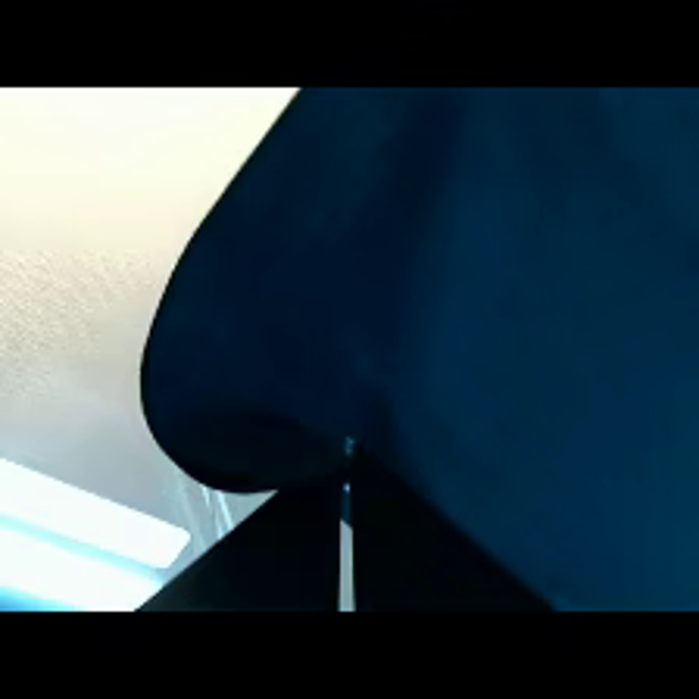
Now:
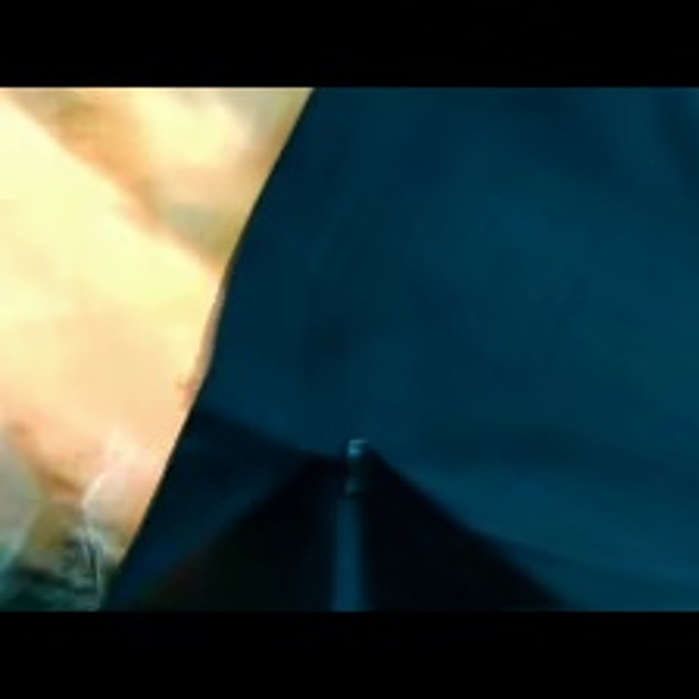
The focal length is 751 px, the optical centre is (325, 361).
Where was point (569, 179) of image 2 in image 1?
out of view
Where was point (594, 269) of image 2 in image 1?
out of view
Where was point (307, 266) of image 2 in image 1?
out of view
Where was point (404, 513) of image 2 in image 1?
on the gripper
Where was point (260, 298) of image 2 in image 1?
out of view
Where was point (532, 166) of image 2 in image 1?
out of view
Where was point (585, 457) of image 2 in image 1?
out of view
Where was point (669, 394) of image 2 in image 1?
out of view
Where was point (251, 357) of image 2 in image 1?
out of view
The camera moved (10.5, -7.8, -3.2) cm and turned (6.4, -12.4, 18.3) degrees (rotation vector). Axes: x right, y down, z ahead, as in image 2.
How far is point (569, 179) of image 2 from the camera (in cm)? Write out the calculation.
In image 1: out of view, so can't triangulate
Depth ≈ 18.2 cm
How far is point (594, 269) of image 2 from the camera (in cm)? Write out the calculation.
In image 1: out of view, so can't triangulate
Depth ≈ 19.0 cm
